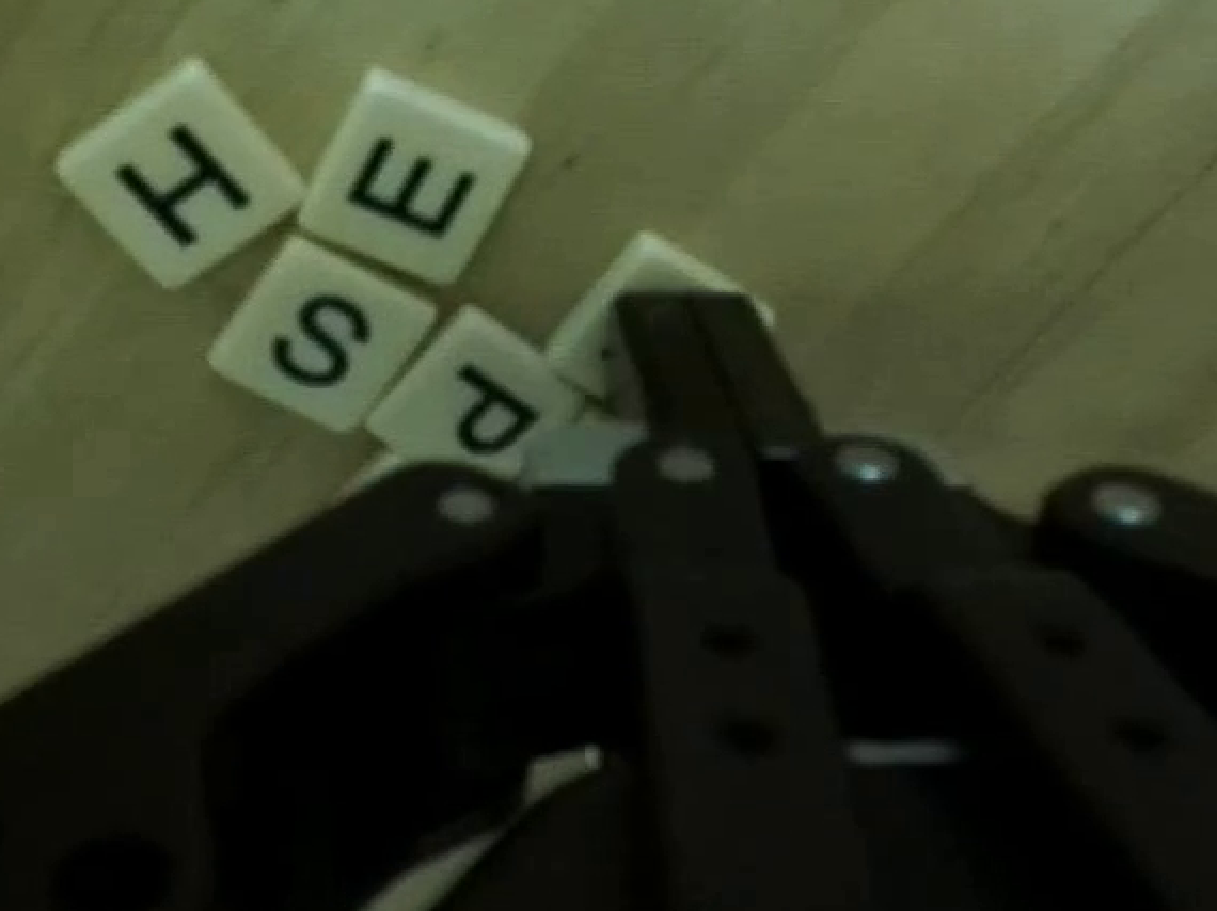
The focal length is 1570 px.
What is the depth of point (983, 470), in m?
0.189
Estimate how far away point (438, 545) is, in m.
0.115
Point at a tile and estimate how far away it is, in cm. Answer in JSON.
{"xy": [176, 169], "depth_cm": 15.9}
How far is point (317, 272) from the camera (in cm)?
16.7
